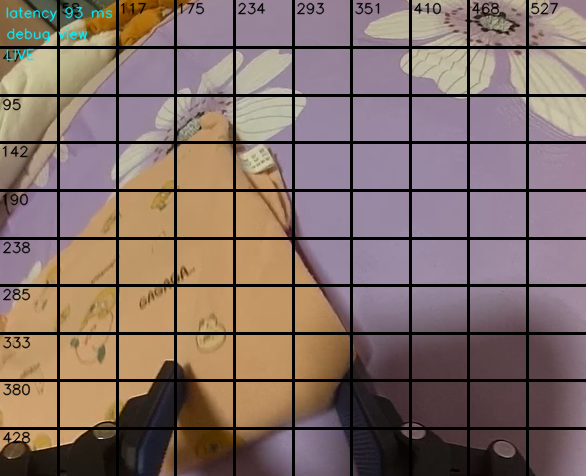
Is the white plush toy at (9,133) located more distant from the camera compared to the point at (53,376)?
yes
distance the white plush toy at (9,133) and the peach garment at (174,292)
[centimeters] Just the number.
56.2
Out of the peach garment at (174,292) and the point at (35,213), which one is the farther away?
point at (35,213)
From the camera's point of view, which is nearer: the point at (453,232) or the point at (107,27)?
point at (453,232)
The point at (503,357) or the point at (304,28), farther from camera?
point at (304,28)
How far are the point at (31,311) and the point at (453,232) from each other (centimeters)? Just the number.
33.9
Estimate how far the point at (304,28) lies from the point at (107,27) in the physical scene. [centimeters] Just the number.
49.2
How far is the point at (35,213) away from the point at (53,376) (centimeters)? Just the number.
40.6
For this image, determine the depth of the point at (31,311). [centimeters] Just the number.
23.4
